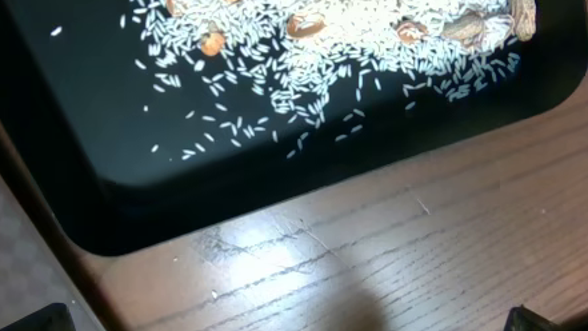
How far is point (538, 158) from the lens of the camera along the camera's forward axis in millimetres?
259

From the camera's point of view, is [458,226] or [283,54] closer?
[283,54]

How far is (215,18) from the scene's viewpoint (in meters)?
0.23

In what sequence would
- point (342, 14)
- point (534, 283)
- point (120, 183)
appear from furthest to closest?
1. point (534, 283)
2. point (120, 183)
3. point (342, 14)

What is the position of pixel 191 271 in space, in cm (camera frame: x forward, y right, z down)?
(27.4, -6.6, 6.8)

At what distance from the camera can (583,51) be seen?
201 mm

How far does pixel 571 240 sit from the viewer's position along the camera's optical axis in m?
0.28

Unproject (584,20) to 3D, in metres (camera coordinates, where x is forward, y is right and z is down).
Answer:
(0.195, 0.128, -0.063)

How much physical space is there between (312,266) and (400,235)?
0.06 m

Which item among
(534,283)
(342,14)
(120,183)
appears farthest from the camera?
(534,283)

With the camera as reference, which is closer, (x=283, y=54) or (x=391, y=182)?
(x=283, y=54)

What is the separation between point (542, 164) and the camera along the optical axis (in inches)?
10.26

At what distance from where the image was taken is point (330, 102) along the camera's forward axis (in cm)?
24.3

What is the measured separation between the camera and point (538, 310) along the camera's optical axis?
0.952 ft

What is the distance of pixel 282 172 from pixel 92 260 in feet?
0.44

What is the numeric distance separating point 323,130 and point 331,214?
0.05 meters

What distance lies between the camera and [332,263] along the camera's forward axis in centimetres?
27.6

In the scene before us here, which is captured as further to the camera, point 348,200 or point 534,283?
point 534,283

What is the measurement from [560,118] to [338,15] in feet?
0.47

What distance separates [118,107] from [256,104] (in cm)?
7.7

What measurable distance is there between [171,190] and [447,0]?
18.3 centimetres

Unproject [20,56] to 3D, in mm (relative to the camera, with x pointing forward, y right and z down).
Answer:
(226, -145, -57)

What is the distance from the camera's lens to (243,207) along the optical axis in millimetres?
236
